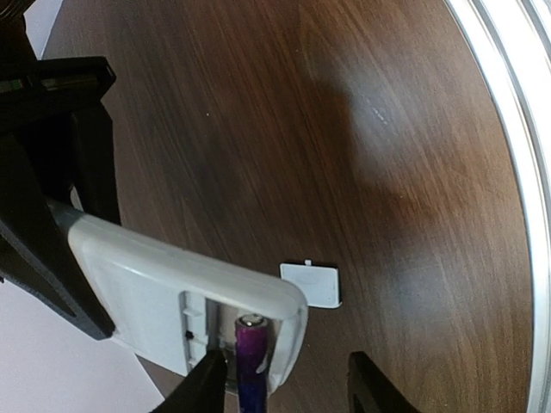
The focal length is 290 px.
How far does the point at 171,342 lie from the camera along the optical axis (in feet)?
0.280

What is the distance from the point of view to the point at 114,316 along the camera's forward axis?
88 mm

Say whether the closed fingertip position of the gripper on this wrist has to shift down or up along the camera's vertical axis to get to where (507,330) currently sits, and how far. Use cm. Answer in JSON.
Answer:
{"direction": "down", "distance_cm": 2.8}

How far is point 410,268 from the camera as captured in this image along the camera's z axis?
178 millimetres

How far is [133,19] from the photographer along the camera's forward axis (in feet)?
0.808

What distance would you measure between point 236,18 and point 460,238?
0.730ft

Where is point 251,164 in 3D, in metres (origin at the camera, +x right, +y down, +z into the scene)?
(-0.024, -0.039, 0.220)

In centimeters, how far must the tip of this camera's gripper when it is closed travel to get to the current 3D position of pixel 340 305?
13.0

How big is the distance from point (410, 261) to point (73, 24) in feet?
1.909

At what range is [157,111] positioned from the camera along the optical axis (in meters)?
0.261

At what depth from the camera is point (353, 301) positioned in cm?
20.9

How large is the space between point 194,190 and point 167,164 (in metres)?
0.045

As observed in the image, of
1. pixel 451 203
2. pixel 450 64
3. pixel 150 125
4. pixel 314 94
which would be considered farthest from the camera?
pixel 150 125

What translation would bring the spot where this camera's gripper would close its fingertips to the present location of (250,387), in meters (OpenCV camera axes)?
(-0.011, 0.003, -0.011)

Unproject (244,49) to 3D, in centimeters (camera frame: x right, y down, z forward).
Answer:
(-2.8, -12.4, 19.2)

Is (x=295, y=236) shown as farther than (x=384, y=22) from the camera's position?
Yes

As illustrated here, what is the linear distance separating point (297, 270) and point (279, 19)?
18.7 cm

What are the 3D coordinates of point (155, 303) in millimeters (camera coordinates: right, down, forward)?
(-38, 26, 78)

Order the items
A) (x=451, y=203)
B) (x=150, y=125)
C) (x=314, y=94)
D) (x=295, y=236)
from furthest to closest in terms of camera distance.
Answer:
(x=150, y=125) → (x=295, y=236) → (x=314, y=94) → (x=451, y=203)

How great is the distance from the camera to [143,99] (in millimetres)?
269

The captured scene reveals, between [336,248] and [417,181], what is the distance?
7.5cm

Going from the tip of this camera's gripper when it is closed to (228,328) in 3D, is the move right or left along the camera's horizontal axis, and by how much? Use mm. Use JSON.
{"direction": "left", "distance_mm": 18}

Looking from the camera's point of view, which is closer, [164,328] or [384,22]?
[164,328]

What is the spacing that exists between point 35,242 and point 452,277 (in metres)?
0.211

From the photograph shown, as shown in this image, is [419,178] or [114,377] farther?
[114,377]

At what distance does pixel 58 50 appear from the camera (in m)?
0.381

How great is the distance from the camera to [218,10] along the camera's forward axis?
0.192 m
